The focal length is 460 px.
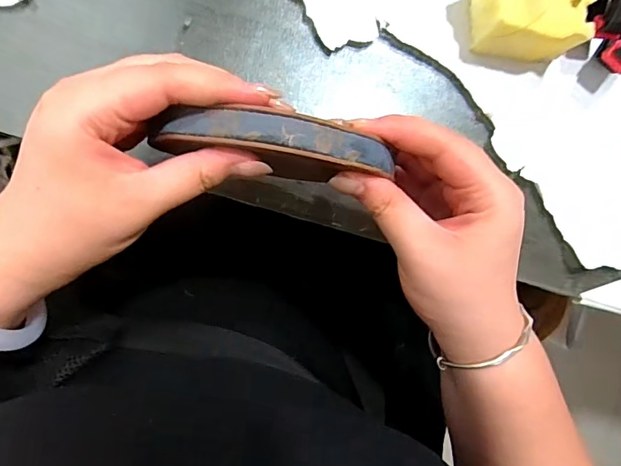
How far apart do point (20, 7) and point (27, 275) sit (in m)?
0.20

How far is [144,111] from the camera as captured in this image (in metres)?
0.20

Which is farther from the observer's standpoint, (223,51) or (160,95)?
(223,51)

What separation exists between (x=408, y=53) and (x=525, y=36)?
7.6 cm

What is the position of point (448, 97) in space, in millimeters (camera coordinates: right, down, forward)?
(102, -99, 350)

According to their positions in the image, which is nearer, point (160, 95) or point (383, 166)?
point (160, 95)

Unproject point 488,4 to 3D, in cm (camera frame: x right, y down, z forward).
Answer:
(11.6, -14.9, 31.5)

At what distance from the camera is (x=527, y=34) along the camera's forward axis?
315mm

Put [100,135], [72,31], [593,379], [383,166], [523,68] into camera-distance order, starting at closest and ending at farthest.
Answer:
[100,135]
[383,166]
[72,31]
[523,68]
[593,379]

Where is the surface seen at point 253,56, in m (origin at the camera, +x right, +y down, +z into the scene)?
(-0.041, -0.125, 0.337)

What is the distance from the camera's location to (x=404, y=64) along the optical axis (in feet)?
1.13

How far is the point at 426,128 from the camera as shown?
0.759 feet

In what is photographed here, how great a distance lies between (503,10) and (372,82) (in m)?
0.09

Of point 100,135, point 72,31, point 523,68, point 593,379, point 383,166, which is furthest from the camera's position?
point 593,379

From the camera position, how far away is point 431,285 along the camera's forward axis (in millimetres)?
248

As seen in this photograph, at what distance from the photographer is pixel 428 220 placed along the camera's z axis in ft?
0.80

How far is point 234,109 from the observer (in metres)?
0.21

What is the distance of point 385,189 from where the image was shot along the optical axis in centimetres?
24.0

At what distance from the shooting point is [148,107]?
0.660ft

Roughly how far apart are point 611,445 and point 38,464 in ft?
4.84

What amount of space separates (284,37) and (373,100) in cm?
7.7

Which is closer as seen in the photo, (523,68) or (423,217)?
(423,217)

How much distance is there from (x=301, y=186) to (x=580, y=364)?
1.30 metres
